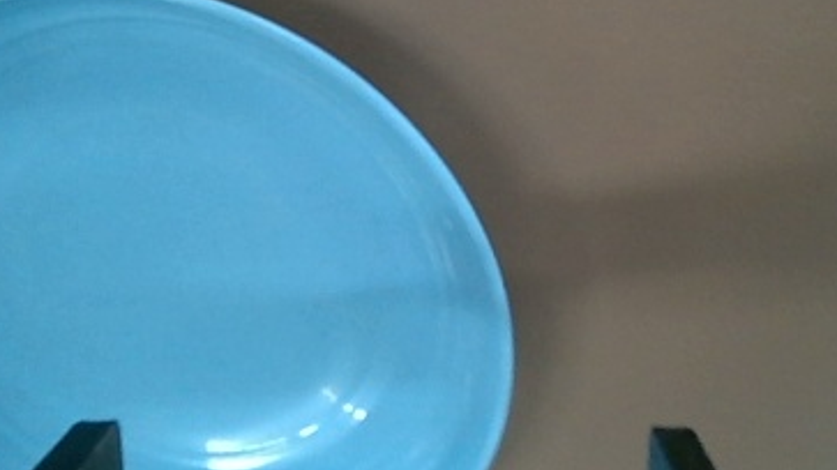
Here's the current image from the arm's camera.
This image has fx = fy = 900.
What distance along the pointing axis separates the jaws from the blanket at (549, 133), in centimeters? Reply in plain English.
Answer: I don't see the blanket anywhere in the frame.
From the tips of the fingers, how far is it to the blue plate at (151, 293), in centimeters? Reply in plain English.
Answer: The blue plate at (151, 293) lies roughly 12.3 centimeters from the fingertips.
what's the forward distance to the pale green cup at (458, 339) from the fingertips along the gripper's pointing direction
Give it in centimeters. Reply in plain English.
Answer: There isn't a pale green cup in this view.
